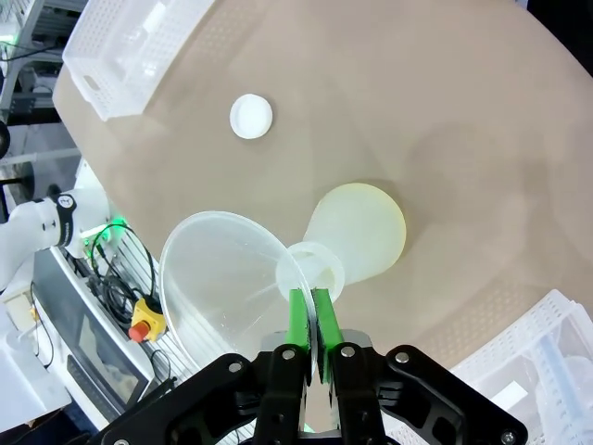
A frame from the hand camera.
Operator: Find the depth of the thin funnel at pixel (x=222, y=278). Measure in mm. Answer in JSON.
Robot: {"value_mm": 182}
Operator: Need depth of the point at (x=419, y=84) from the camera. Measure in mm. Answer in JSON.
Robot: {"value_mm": 313}
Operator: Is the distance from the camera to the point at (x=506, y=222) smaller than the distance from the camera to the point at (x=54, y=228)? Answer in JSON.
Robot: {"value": true}
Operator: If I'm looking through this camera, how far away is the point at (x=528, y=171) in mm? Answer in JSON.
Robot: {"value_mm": 286}
